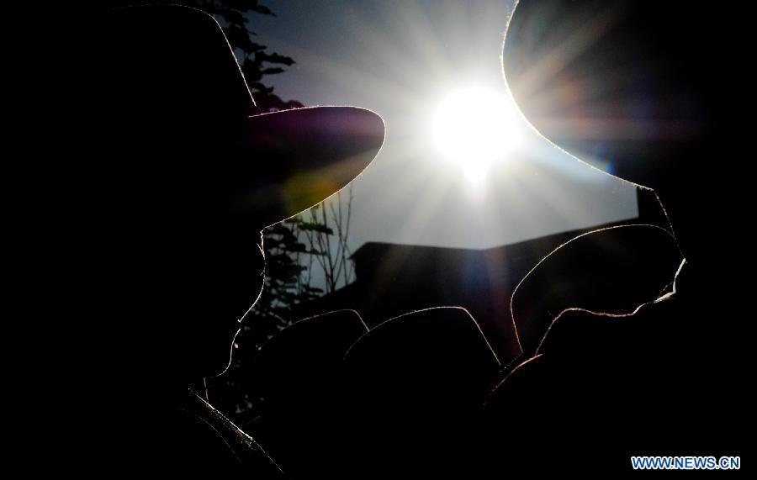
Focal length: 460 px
**Estimate depth: the wide-brimmed hat located at <215, 117>. Answer in inches.**
15.6

**Which is closer: the spot at pixel <702, 80>, the spot at pixel <643, 251>?**
spot at pixel <702, 80>

**distance from camera to the spot at pixel <34, 203>? Answer in inches.**
12.3

**How far is it from the wide-brimmed hat located at <215, 117> over to the spot at pixel <643, 251>? Answer in inches.**
19.7

